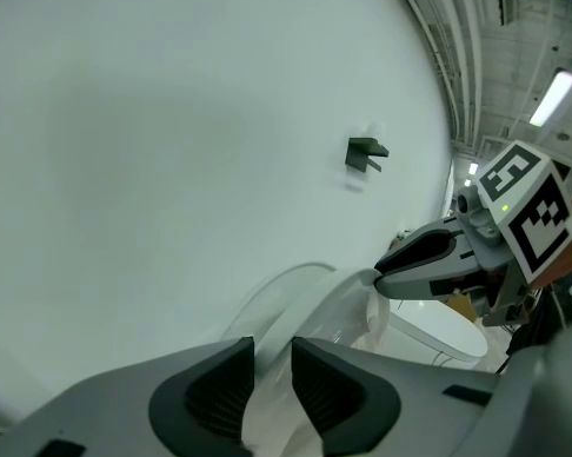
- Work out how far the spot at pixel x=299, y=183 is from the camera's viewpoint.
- 52.0 cm
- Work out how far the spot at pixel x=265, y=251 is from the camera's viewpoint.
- 50.9 cm
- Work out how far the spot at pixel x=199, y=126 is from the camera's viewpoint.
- 30.5 cm
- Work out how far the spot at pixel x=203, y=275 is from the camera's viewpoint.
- 39.7 cm
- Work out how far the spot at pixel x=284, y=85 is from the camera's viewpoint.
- 39.1 cm
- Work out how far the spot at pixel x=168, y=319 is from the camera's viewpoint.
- 35.6 cm
